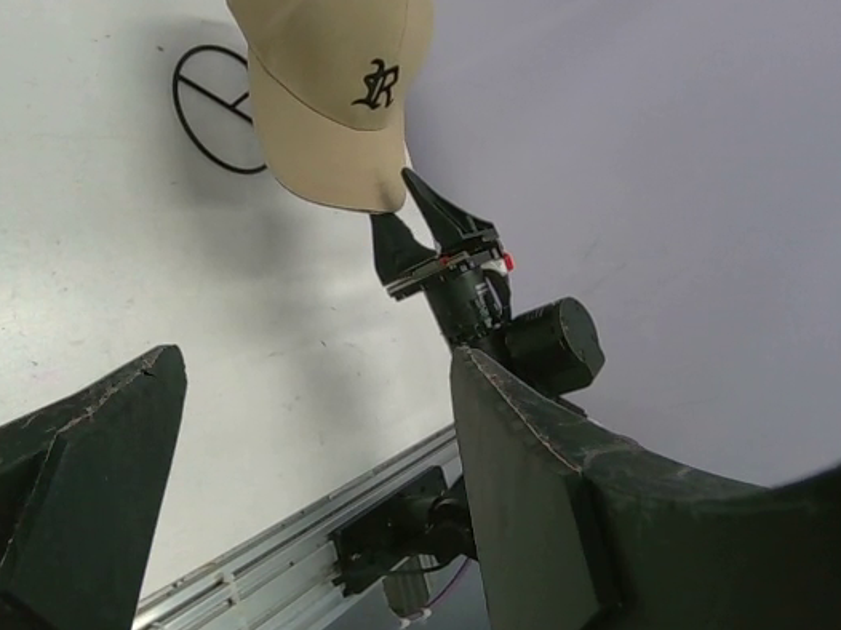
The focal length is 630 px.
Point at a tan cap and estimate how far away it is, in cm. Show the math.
Position in the image: (330, 0)
Endpoints: (249, 48), (415, 74)
Span in the image = √((415 − 249)² + (74 − 48)²) = 168 px
True span ≈ 14.3 cm
Depth = focal length × true span / span in the image = 630 × 14.3 / 168 = 53.6 cm
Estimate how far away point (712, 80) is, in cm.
70.1
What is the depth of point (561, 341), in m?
0.492
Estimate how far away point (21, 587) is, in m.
0.076
